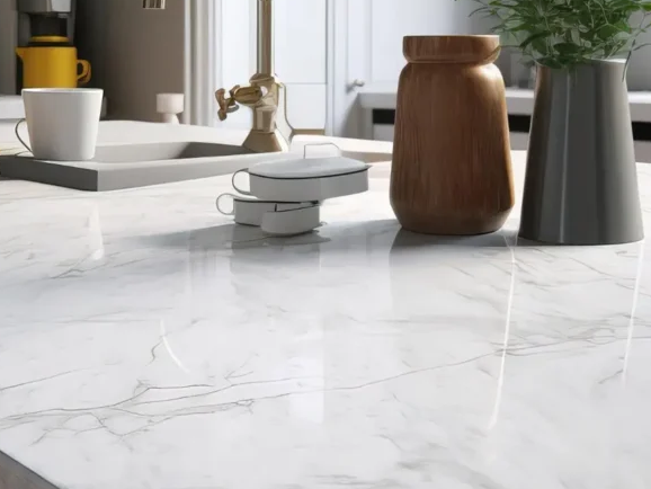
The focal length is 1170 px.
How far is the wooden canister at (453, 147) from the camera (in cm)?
87.8
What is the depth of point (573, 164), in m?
0.842
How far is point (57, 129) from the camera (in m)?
1.288
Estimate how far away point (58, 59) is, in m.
3.215
